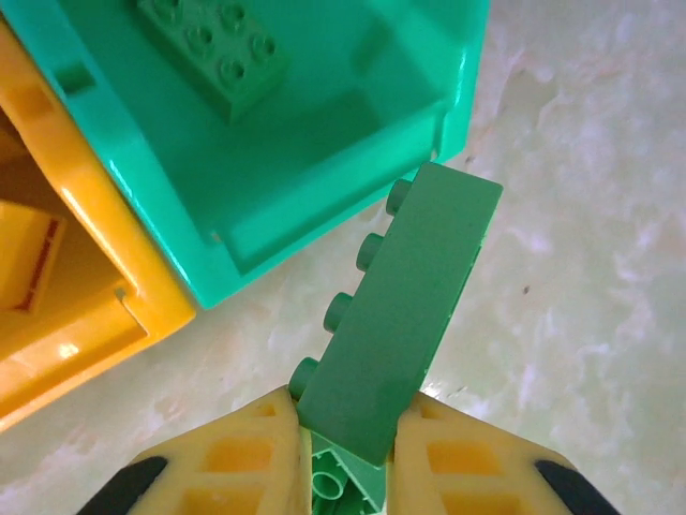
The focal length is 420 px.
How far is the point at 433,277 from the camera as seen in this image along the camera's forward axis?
0.286 feet

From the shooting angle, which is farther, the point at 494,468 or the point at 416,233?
the point at 416,233

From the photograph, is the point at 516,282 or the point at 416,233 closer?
the point at 416,233

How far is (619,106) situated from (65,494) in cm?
32.5

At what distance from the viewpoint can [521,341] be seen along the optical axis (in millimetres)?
210

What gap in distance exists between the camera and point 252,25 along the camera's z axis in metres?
0.165

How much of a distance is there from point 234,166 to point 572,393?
200 millimetres

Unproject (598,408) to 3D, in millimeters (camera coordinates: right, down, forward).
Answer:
(135, 80, 220)

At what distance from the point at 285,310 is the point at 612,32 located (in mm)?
250

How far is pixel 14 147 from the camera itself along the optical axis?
0.451 feet

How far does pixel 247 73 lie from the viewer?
163 millimetres

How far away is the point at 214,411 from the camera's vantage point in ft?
0.542

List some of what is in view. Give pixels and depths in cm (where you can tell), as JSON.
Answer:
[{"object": "long green brick", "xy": [402, 311], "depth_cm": 8.5}, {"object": "green lego", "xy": [214, 48], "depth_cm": 16.2}, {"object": "green bin", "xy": [323, 161]}, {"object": "yellow-orange bin", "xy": [97, 279], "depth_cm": 11.9}]

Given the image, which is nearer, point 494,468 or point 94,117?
point 494,468

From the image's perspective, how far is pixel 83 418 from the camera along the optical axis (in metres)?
0.152

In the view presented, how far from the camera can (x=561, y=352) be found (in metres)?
0.216

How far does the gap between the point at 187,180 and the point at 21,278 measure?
65mm

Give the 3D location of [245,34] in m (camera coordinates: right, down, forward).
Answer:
(-0.038, -0.087, 0.165)
